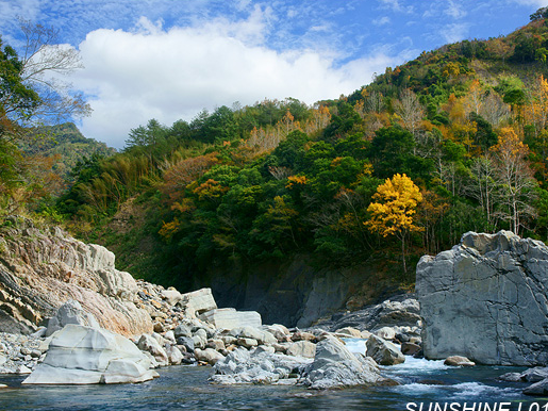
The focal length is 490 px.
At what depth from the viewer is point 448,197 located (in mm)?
27713

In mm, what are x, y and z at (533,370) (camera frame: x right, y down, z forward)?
(5485, 3473, 10300)

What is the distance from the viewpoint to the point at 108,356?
10205mm

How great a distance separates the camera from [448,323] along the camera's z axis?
13.6 metres

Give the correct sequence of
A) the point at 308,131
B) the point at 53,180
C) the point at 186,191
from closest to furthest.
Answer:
the point at 53,180, the point at 186,191, the point at 308,131

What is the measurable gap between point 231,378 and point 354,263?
70.2 feet

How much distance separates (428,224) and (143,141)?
45035 mm

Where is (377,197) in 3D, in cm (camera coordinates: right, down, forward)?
(604, -47, 2852)

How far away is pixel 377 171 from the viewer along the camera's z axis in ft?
106

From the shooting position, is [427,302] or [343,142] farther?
[343,142]

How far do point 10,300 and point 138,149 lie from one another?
4999 centimetres

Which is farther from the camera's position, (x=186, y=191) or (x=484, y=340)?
(x=186, y=191)

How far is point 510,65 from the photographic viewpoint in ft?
202

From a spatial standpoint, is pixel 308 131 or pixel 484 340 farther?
pixel 308 131

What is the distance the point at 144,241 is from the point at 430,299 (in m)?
40.4

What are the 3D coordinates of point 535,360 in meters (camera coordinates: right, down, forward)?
(6.68, 3.95, 12.45)

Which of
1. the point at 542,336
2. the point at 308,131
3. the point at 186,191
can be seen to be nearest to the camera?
the point at 542,336

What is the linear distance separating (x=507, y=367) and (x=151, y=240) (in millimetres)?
41817

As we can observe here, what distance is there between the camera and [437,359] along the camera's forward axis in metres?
13.6

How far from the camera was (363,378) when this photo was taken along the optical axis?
10.1 meters

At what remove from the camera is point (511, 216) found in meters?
25.4

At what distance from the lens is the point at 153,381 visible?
34.3ft

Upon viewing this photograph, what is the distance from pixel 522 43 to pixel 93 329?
6544 cm
